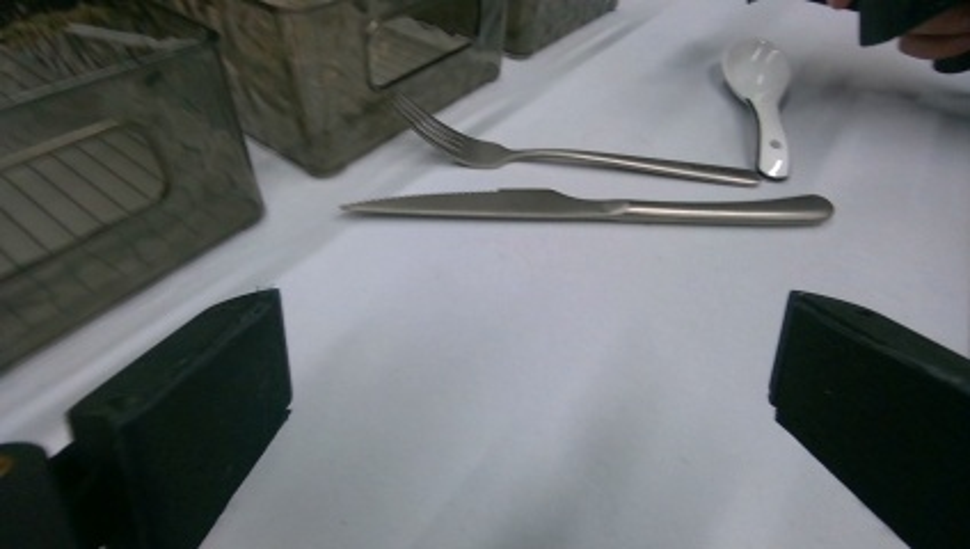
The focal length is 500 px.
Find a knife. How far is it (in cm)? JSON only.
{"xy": [547, 204], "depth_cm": 23.3}
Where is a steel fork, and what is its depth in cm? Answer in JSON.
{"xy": [476, 154], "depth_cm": 25.7}
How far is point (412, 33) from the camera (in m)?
0.342
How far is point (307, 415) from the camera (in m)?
0.160
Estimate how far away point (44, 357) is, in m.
0.165
